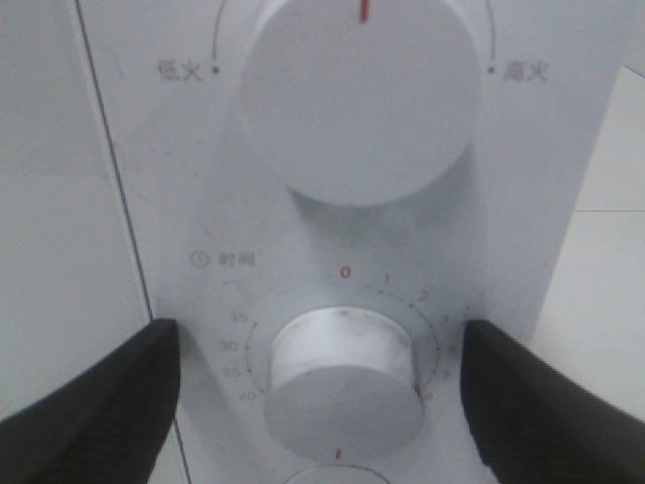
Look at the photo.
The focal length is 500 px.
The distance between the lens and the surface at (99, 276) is 11.5 centimeters.
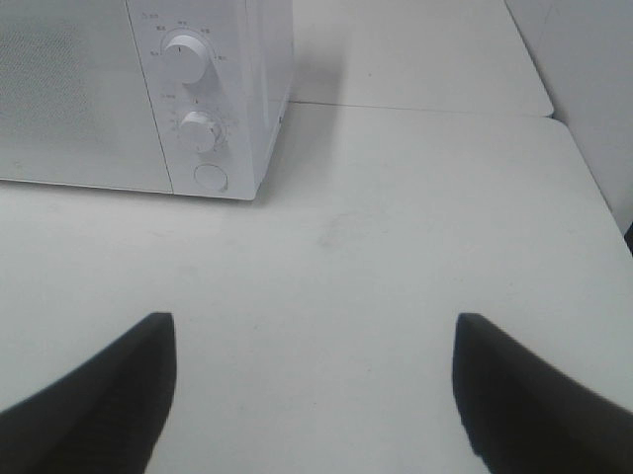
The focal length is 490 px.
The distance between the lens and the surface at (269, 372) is 41.1 centimeters.
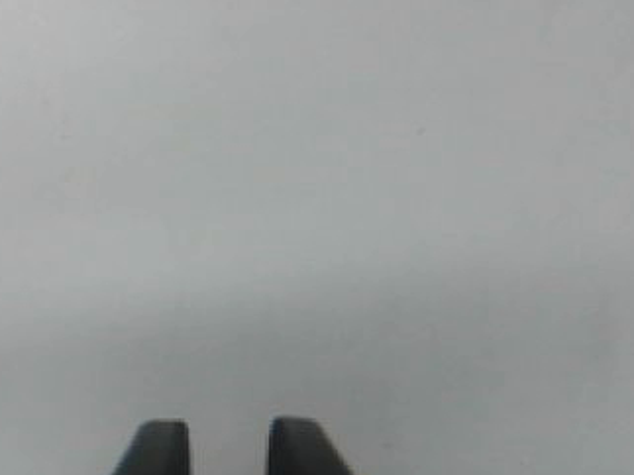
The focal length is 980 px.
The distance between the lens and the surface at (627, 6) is 25.9 centimeters.
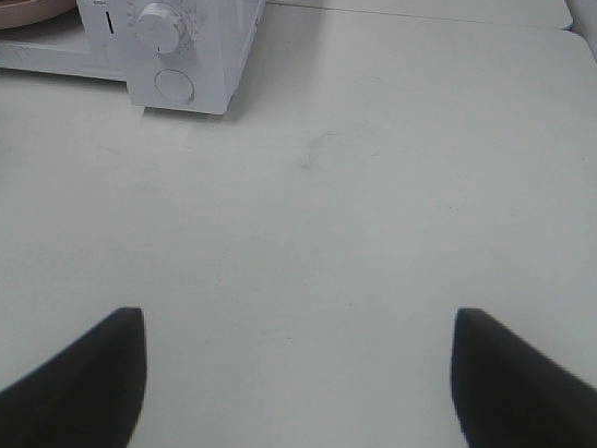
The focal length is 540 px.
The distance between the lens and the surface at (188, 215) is 45.9 centimeters.
